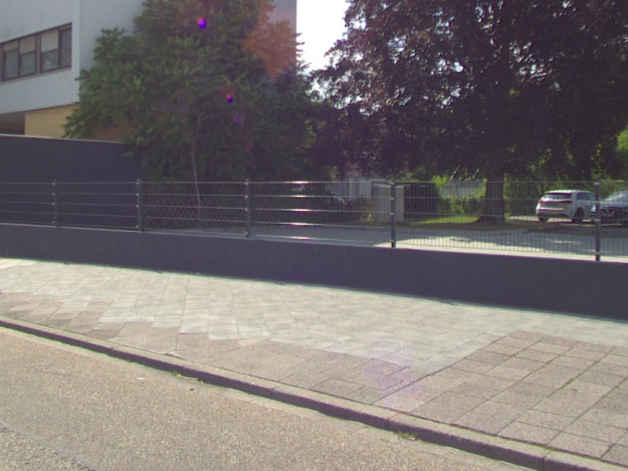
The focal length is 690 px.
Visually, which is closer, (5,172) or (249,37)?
(5,172)

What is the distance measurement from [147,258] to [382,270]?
4.52 meters

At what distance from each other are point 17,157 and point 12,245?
15.9ft

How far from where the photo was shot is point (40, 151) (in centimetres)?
1850

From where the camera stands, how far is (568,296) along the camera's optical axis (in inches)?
315

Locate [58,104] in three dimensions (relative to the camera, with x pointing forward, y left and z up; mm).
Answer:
(22703, 8691, 4321)

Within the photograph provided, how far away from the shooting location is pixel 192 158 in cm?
2571

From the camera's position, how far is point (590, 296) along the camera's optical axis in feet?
25.9

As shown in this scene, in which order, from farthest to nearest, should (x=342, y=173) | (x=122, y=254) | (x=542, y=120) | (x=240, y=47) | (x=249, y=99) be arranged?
(x=342, y=173)
(x=240, y=47)
(x=542, y=120)
(x=249, y=99)
(x=122, y=254)

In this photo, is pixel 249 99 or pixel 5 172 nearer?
pixel 5 172

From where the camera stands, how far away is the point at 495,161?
27097 mm

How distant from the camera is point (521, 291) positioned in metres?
8.34

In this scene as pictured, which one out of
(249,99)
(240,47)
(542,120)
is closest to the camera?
(249,99)

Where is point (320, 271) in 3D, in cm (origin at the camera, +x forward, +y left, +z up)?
(988, -8, -49)

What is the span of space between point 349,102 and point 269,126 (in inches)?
113

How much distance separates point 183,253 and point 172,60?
11796mm

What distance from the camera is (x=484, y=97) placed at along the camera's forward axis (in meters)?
26.3

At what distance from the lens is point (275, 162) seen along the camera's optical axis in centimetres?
2466

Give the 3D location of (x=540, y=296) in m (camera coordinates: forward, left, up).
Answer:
(8.21, -2.54, -0.65)

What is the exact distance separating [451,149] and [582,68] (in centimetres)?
468

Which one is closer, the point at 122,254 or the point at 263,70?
the point at 122,254

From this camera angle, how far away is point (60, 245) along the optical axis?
13117 mm

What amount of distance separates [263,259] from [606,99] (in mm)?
18978
